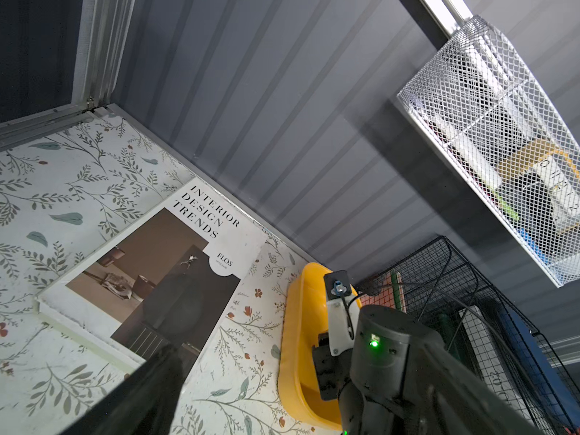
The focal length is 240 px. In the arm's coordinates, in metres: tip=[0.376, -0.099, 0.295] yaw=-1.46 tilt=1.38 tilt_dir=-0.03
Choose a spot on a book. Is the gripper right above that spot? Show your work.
Book: pixel (159, 270)
Going straight down, the gripper lands: below the picture
Error right in the picture ≈ -0.048 m
Error up in the picture ≈ 0.156 m
Picture right, in the arm's axes = (cos(yaw), sin(yaw)) = (cos(-1.46), sin(-1.46)) = (0.111, -0.994)
Picture up, in the arm's axes = (-sin(yaw), cos(yaw)) = (0.994, 0.111)
Move = error right × picture right + error up × picture up = -0.048 × (0.111, -0.994) + 0.156 × (0.994, 0.111) = (0.150, 0.065) m
Goal = tip + move = (0.376, -0.099) + (0.150, 0.065) = (0.526, -0.034) m
Length of the move = √(0.150² + 0.065²) = 0.163 m
Lined up (within 0.02 m)? 0.163 ≥ 0.02, so no
